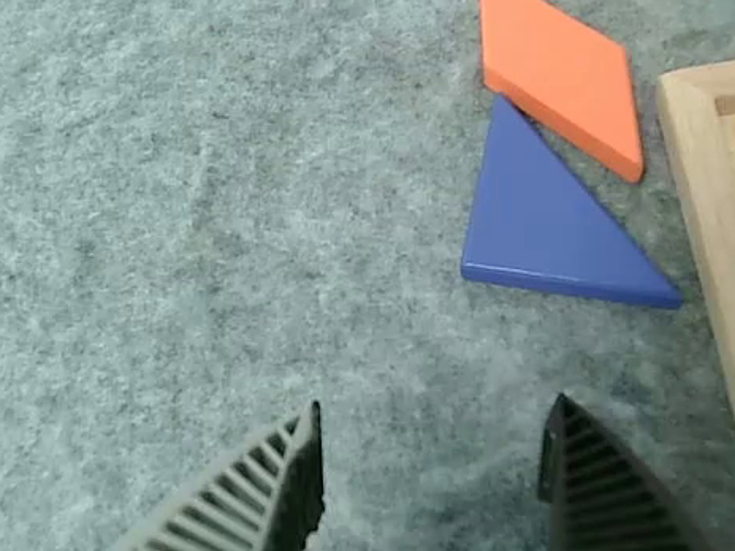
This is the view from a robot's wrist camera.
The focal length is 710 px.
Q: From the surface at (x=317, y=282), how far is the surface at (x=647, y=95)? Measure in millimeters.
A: roughly 95 millimeters
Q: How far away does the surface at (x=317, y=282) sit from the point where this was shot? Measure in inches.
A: That's 7.0 inches.
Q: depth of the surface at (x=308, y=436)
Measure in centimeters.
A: Depth: 11.4 centimeters.
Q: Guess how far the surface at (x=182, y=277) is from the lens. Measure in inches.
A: Somewhere near 7.3 inches.
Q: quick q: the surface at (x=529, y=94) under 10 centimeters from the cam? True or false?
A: False
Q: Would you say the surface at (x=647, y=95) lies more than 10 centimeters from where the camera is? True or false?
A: True
